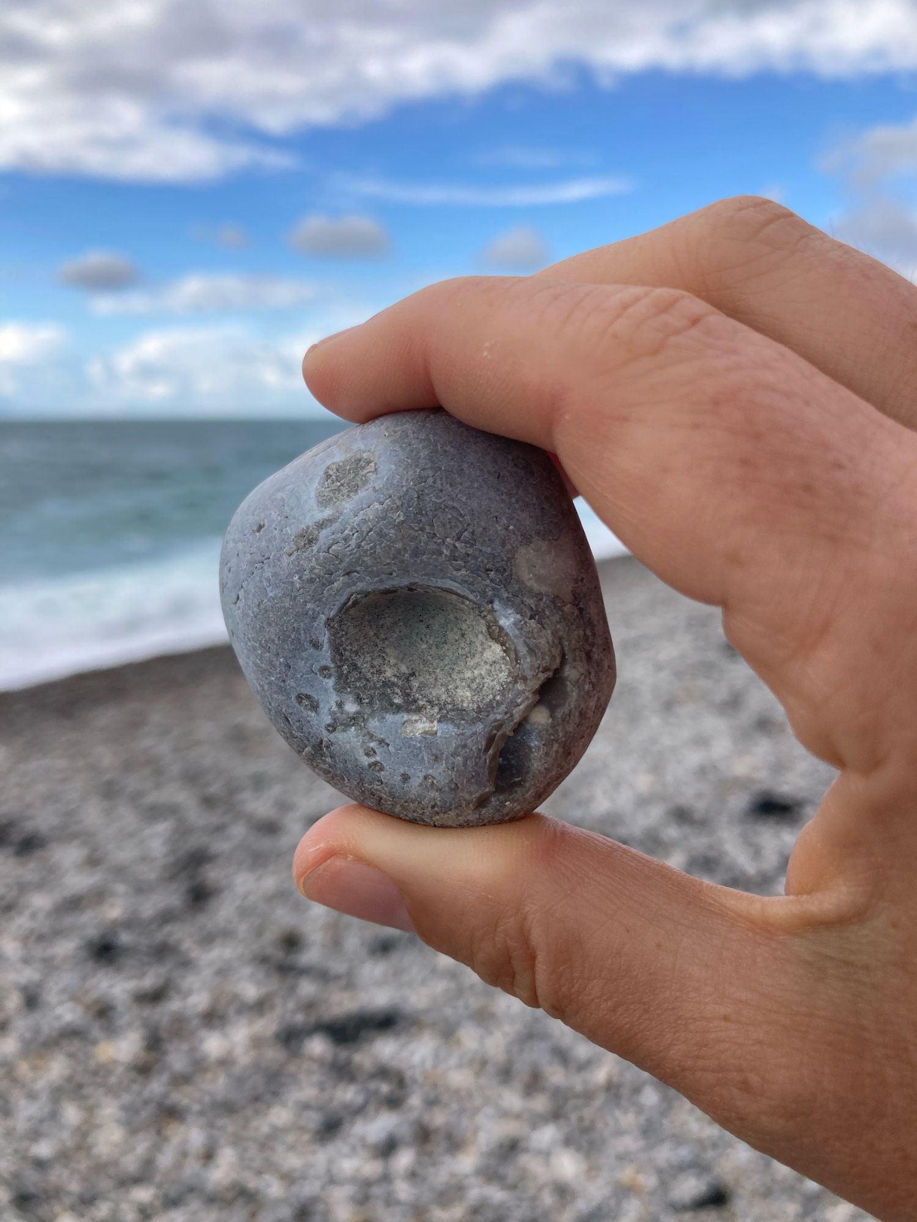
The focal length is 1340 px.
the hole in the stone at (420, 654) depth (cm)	18
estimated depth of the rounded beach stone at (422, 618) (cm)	18
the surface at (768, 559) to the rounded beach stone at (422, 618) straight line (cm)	5
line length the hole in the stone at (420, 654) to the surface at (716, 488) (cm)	5
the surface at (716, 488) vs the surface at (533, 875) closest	surface at (716, 488)
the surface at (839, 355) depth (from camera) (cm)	18
